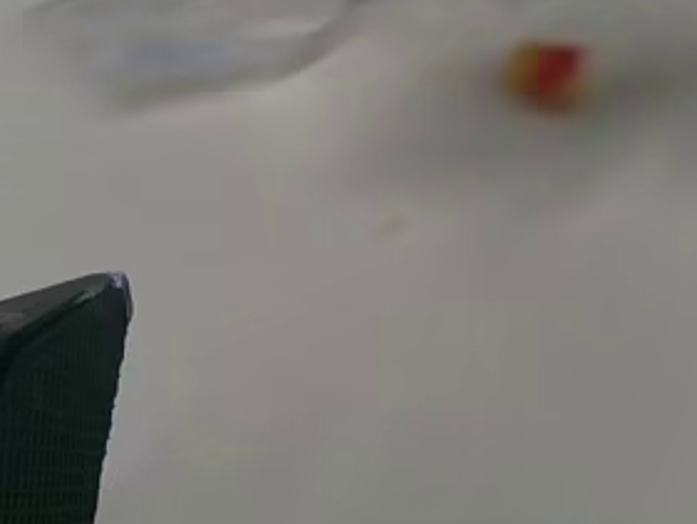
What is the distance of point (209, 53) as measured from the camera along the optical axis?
1.037 ft

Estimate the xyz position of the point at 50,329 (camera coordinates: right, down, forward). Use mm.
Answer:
(-25, 5, 83)

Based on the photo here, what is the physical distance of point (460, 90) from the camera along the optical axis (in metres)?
0.331

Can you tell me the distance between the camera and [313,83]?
0.318 m

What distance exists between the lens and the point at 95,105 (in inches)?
11.38

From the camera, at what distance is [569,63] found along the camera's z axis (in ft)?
1.147

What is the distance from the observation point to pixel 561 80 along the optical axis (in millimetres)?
342

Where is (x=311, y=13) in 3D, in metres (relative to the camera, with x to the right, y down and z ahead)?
(-0.013, -0.087, 0.341)

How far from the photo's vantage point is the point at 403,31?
346 millimetres

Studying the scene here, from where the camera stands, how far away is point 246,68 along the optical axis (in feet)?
1.034

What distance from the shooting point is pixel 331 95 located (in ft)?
1.034

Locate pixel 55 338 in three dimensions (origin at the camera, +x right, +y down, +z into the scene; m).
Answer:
(-0.024, 0.006, 0.083)
